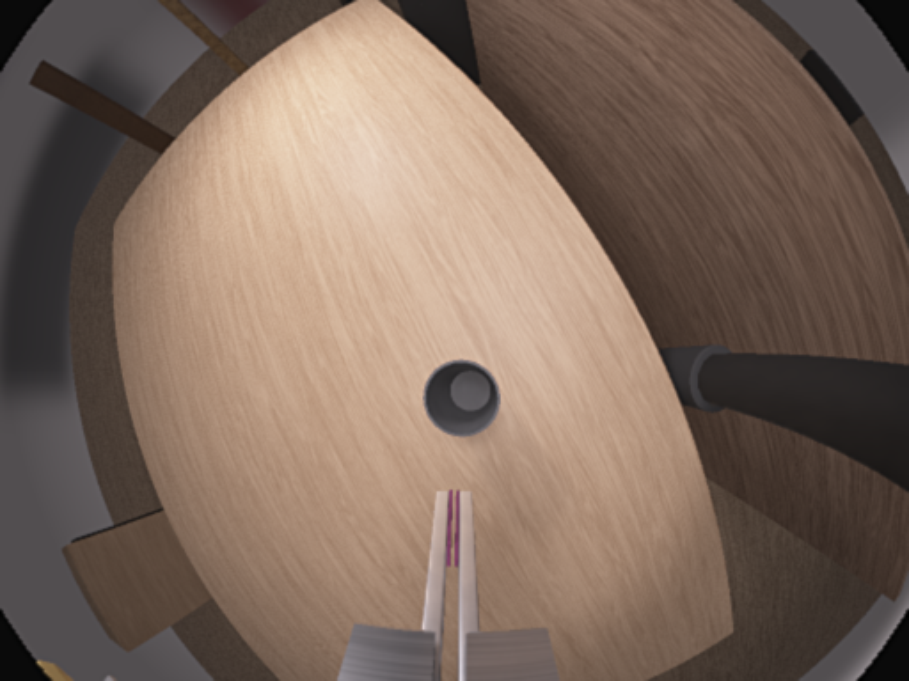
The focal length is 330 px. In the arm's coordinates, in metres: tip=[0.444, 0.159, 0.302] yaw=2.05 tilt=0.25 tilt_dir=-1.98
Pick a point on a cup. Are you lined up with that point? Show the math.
Cup: pixel (462, 398)
Where the gripper would land: (494, 399)
Error right in the image ~ -0.042 m
Error up in the image ~ -0.007 m
Image right, in the arm's axes = (cos(yaw), sin(yaw)) = (cos(2.05), sin(2.05)) = (-0.461, 0.887)
Image up, in the arm's axes = (-sin(yaw), cos(yaw)) = (-0.887, -0.461)
Move = error right * image right + error up * image up = -0.042 * (-0.461, 0.887) + (-0.007) * (-0.887, -0.461) = (0.026, -0.034) m
Goal = tip + move = (0.444, 0.159) + (0.026, -0.034) = (0.470, 0.125) m
Length of the move = sqrt(0.026**2 + (-0.034)**2) = 0.043 m
Lined up (within 0.02 m)? 0.043 >= 0.02, so no
